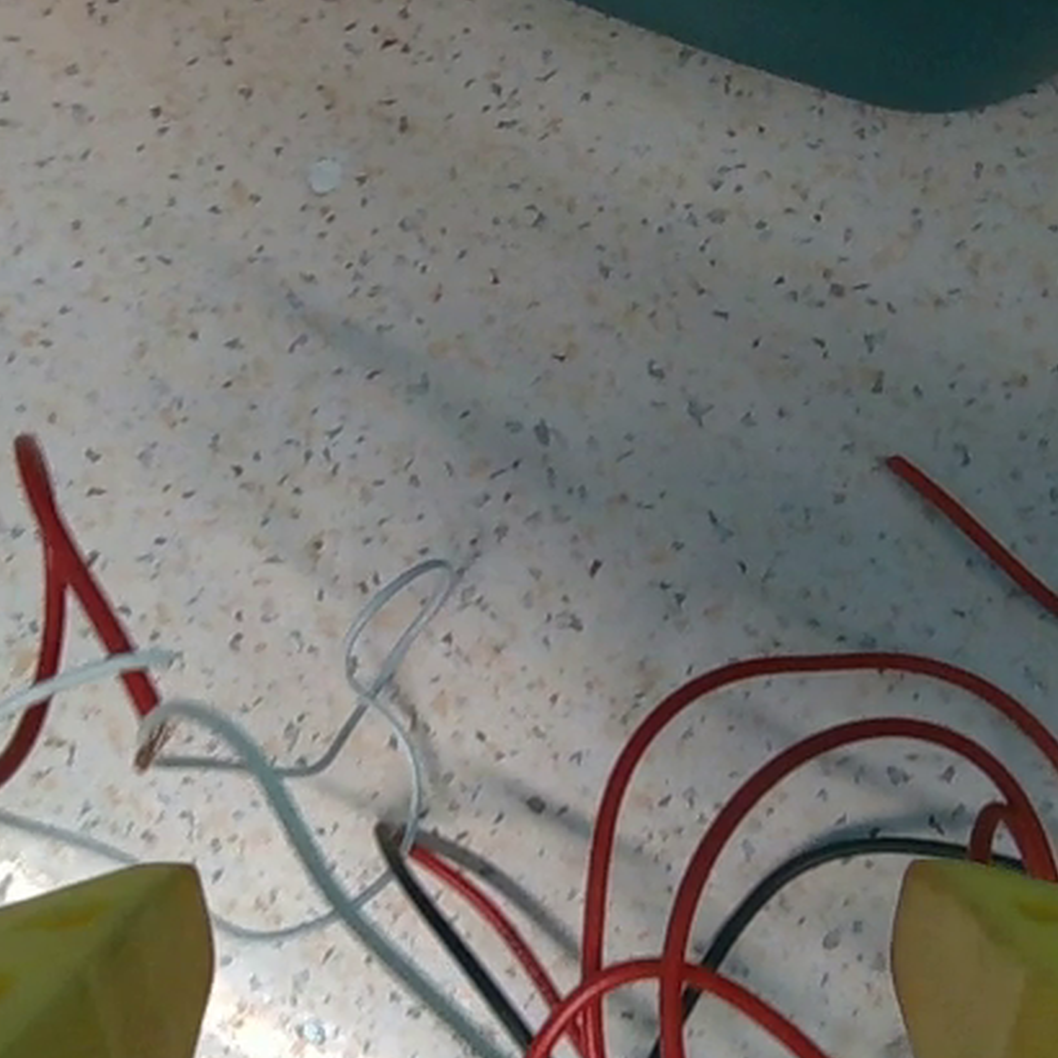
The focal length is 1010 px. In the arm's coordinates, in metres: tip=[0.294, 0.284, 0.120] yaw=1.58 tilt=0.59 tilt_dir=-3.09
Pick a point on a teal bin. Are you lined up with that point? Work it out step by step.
Teal bin: at (925, 11)
Where the gripper would land: (563, 787)
Gap right in the image ≈ 0.060 m
Gap up in the image ≈ 0.126 m
Image right, in the arm's axes = (cos(yaw), sin(yaw)) = (cos(1.58), sin(1.58)) = (-0.009, 1.000)
Image up, in the arm's axes = (-sin(yaw), cos(yaw)) = (-1.000, -0.009)
Move = gap right × image right + gap up × image up = 0.060 × (-0.009, 1.000) + 0.126 × (-1.000, -0.009) = (-0.127, 0.059) m
New position = tip + move = (0.294, 0.284) + (-0.127, 0.059) = (0.167, 0.343) m
Length of the move = √((-0.127)² + 0.059²) = 0.140 m
Lined up (within 0.02 m)? 0.140 ≥ 0.02, so no
